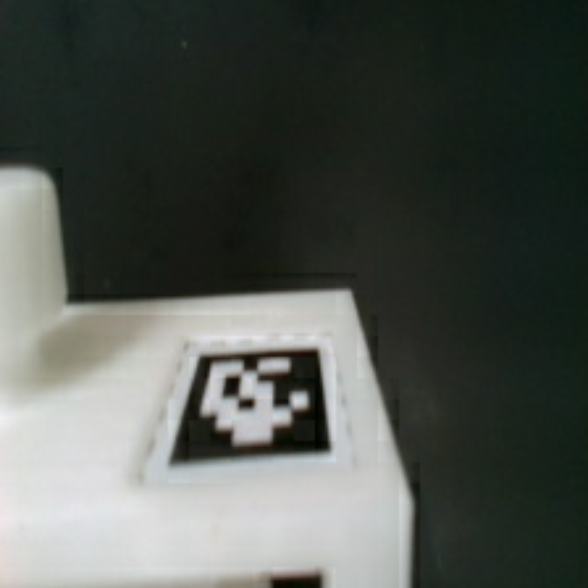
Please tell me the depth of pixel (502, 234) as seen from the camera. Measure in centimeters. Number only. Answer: 13.3
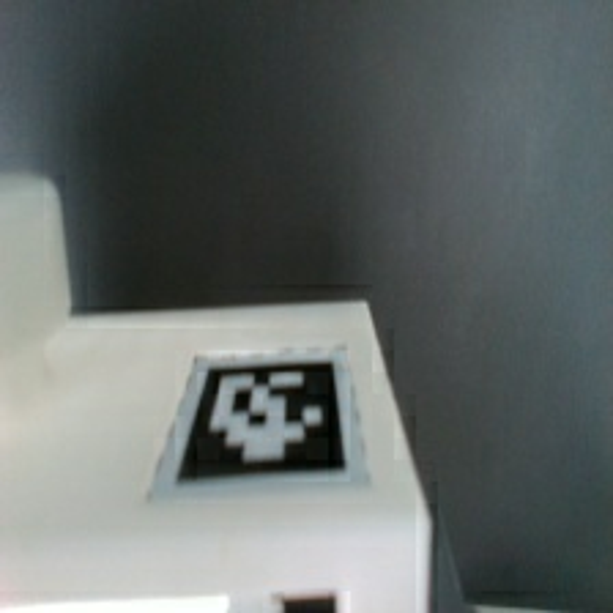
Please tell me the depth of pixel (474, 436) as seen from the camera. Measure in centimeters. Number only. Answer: 14.7
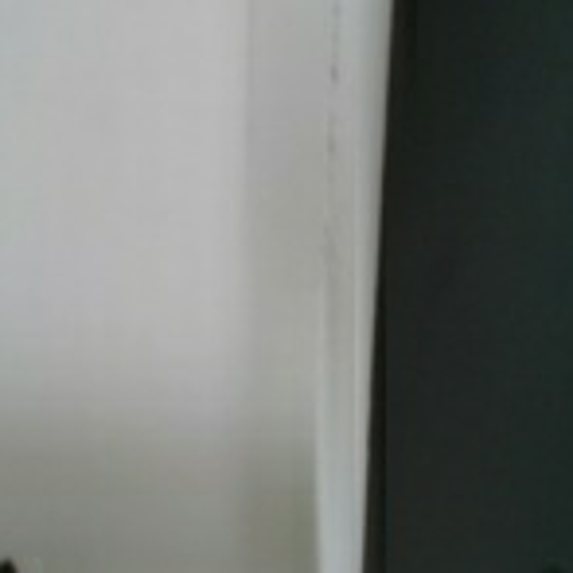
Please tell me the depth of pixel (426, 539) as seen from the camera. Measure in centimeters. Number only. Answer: 23.0
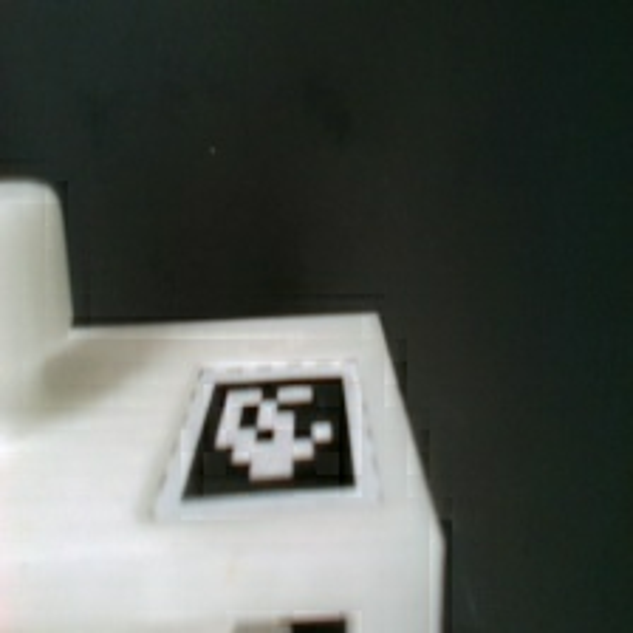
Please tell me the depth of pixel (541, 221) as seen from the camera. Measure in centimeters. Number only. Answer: 13.5
